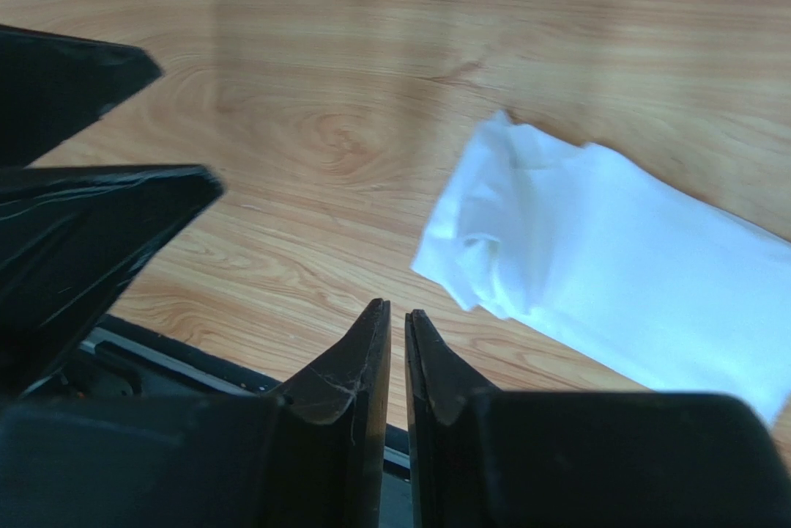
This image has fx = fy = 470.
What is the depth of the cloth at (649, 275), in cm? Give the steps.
Real size ≈ 8.4 cm
Edge pixels: (610, 367), (684, 193)
Apparent size = √((684 - 610)² + (367 - 193)²) = 189 px
Depth = focal length × real size / apparent size = 470 × 8.4 / 189 = 20.9 cm
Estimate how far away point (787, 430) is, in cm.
20.1
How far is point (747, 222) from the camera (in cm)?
18.1
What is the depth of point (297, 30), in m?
0.23
